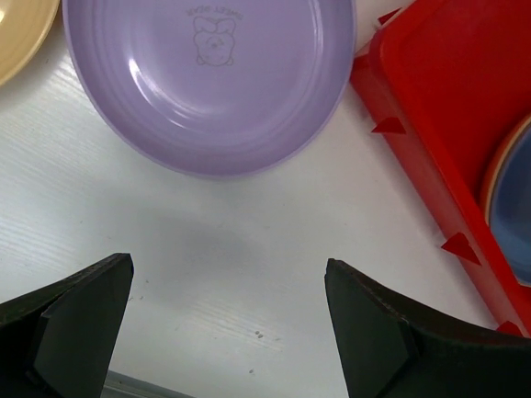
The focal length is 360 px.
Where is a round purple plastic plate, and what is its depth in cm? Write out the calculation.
Position in the image: (217, 87)
Endpoints: (85, 88), (343, 88)
Size in the image = 343 - 85 = 258 px
Actual size: about 19.0 cm
Distance = focal length * actual size / size in the image = 360 * 19.0 / 258 = 26.5 cm
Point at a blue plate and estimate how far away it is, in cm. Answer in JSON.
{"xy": [511, 175], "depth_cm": 34.1}
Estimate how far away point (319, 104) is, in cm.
29.3
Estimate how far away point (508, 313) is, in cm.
32.6
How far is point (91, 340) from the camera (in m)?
0.113
